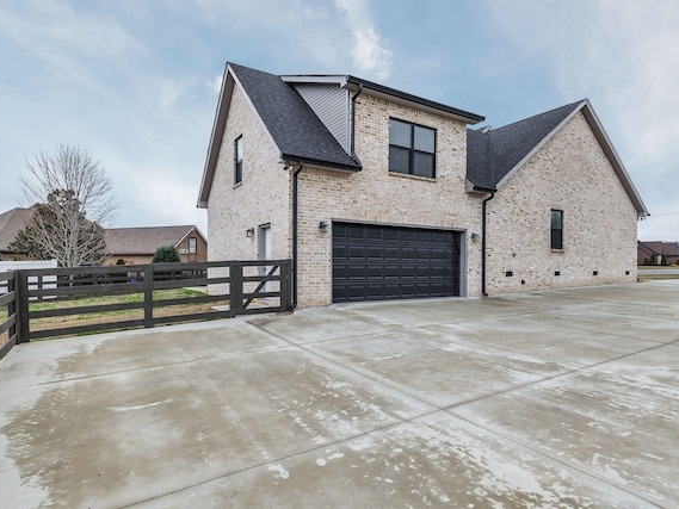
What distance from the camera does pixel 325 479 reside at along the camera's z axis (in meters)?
2.10

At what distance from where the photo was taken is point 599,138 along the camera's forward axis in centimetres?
1594

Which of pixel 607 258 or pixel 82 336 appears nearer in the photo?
pixel 82 336

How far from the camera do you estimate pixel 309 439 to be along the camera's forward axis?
2587 mm

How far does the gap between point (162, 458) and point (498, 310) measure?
329 inches

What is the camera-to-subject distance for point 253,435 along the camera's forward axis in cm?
264

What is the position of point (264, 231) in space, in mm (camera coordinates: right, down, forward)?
(-2198, -659, 10311)

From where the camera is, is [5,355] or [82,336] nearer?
[5,355]

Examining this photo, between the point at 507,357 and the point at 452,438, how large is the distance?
2.61 m

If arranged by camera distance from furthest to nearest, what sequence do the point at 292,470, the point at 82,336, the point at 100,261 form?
1. the point at 100,261
2. the point at 82,336
3. the point at 292,470

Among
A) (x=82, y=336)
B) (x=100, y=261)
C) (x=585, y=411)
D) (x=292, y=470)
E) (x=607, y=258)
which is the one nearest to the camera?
(x=292, y=470)

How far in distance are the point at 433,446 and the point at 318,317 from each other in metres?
5.28

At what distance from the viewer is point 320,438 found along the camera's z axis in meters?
2.61

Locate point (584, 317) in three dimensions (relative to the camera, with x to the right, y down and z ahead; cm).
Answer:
(529, 137, 798)

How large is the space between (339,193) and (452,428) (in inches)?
287

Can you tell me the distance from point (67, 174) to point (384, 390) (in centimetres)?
2185

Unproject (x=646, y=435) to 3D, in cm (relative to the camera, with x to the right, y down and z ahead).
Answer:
(224, 133, 272)

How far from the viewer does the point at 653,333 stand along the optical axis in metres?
6.44

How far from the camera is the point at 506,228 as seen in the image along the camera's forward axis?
12.8 meters

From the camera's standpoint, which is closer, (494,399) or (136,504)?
(136,504)

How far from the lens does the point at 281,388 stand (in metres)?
3.62

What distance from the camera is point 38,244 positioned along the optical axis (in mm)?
21671

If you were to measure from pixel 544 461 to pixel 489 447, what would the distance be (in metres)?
0.32
